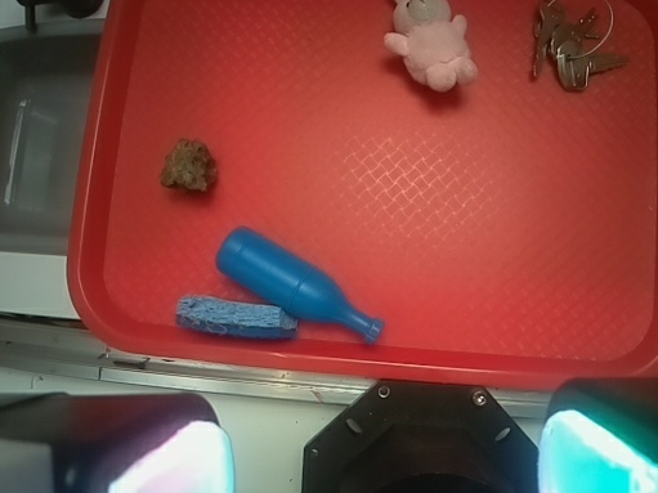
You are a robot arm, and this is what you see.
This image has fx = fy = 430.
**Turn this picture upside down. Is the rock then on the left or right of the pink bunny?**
Right.

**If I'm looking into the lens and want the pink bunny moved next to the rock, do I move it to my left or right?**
Right.

